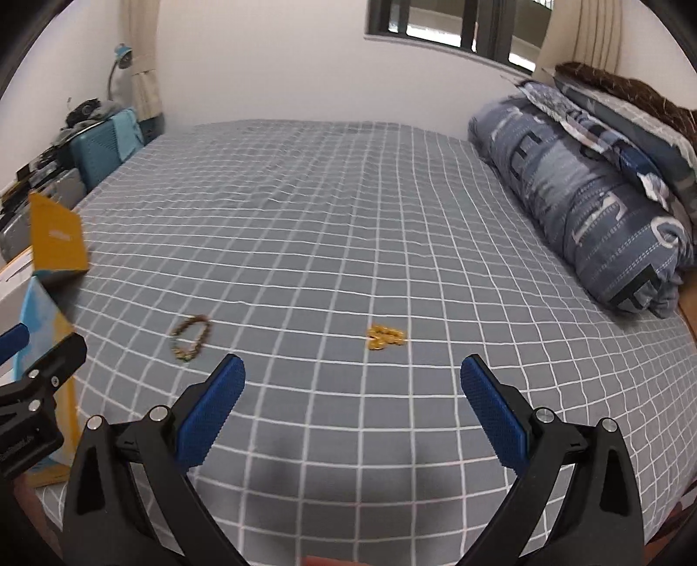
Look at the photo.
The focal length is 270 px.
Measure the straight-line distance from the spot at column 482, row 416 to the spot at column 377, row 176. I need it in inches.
~27.2 inches.
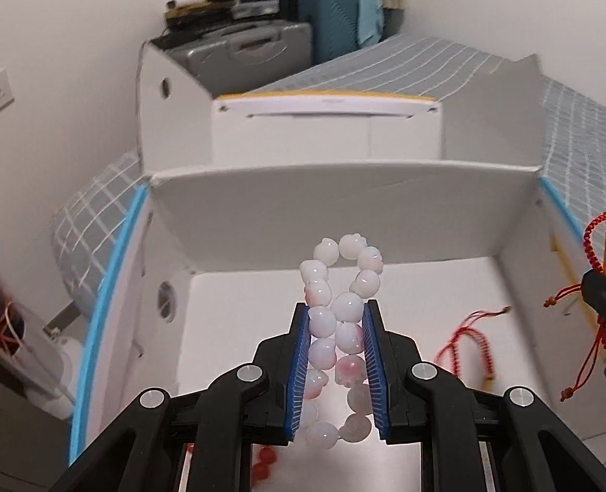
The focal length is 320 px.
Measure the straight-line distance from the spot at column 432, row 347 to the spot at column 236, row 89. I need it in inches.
~29.0 inches.
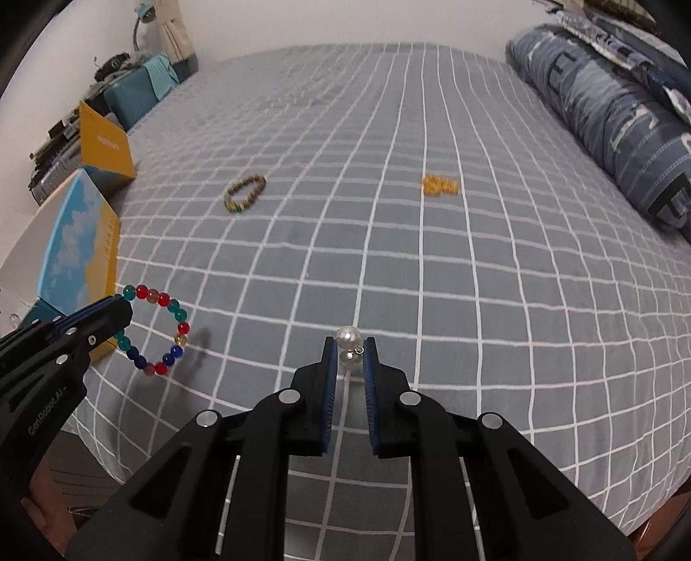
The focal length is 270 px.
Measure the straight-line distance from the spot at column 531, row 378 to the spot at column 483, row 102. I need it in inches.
~26.0 inches.
